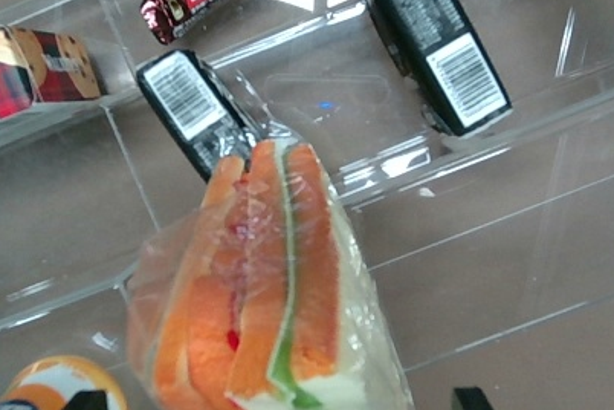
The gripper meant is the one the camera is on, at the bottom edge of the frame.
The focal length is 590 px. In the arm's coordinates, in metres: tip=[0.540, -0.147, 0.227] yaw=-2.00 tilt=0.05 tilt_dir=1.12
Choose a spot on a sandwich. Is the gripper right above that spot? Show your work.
Sandwich: at (263, 315)
Going straight down, the gripper lands at: (285, 394)
Error right in the picture ≈ -0.005 m
Error up in the picture ≈ 0.024 m
Picture right, in the arm's axes = (cos(yaw), sin(yaw)) = (cos(-2.00), sin(-2.00)) = (-0.416, -0.909)
Picture up, in the arm's axes = (-sin(yaw), cos(yaw)) = (0.909, -0.416)
Move = error right * picture right + error up * picture up = -0.005 * (-0.416, -0.909) + 0.024 * (0.909, -0.416) = (0.024, -0.005) m
Target = tip + move = (0.540, -0.147) + (0.024, -0.005) = (0.564, -0.152) m
Distance to move = sqrt(0.024^2 + (-0.005)^2) = 0.025 m
Lined up (within 0.02 m)? 0.025 >= 0.02, so no
